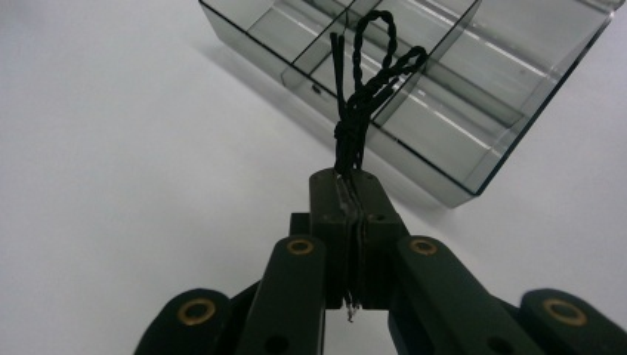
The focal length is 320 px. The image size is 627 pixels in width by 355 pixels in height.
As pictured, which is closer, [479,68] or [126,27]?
[479,68]

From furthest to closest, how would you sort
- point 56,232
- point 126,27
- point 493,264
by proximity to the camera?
point 126,27
point 56,232
point 493,264

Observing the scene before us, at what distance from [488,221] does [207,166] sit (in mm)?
169

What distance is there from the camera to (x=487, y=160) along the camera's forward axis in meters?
0.182

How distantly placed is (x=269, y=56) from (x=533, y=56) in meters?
0.165

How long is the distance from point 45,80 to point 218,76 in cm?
13.0

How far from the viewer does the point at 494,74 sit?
0.658 feet

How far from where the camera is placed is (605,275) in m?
0.165

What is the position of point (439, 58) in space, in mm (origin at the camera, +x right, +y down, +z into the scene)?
(82, -76, 206)

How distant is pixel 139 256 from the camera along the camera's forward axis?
19.0cm

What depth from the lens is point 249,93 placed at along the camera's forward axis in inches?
8.46

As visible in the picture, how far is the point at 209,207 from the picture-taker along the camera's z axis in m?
0.195

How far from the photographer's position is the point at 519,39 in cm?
20.5

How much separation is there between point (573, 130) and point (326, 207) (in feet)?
0.610

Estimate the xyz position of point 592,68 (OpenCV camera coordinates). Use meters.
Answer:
(0.175, -0.068, 0.200)

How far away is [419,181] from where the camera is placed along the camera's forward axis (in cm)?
17.6
